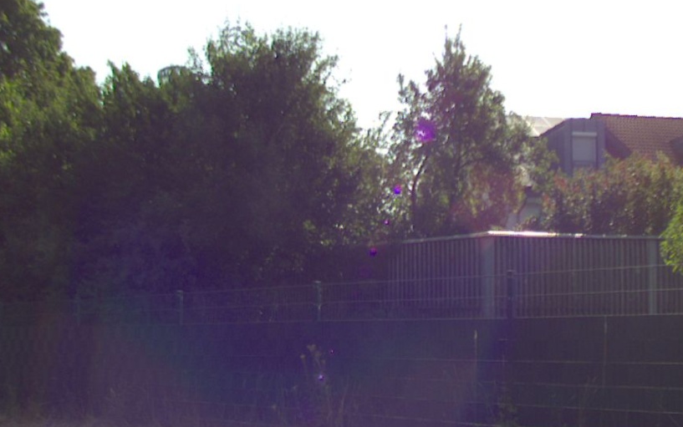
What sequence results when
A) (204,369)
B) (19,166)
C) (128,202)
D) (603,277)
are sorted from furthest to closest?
(19,166) → (128,202) → (603,277) → (204,369)

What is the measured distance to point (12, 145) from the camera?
815 inches

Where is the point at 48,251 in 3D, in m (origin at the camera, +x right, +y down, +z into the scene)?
(-6.42, 0.81, 18.24)

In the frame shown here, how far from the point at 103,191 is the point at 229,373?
10622 millimetres

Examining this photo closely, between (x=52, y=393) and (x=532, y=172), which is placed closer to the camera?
(x=52, y=393)

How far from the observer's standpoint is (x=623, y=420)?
6.95 metres

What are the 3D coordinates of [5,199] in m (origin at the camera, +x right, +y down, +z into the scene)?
(-8.07, -0.32, 20.13)

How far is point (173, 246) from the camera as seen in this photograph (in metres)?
17.9

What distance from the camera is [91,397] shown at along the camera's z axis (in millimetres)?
12126

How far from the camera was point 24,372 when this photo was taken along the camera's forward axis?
13.4m

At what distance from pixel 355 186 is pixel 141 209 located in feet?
15.8

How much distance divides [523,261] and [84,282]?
9.44 metres

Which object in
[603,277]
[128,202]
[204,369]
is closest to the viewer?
[204,369]

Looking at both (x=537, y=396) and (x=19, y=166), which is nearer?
(x=537, y=396)

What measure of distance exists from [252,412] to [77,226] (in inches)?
425

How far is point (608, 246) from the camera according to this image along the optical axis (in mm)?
17425

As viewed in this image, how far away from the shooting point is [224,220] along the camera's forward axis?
1850cm

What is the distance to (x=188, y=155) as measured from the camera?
18.4 metres

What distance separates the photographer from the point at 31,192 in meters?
19.7

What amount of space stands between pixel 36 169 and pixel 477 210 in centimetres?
1174

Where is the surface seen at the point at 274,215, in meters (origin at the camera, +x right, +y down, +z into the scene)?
(-1.42, 0.04, 17.88)

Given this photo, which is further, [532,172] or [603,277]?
[532,172]

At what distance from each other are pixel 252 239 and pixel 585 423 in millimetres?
11626
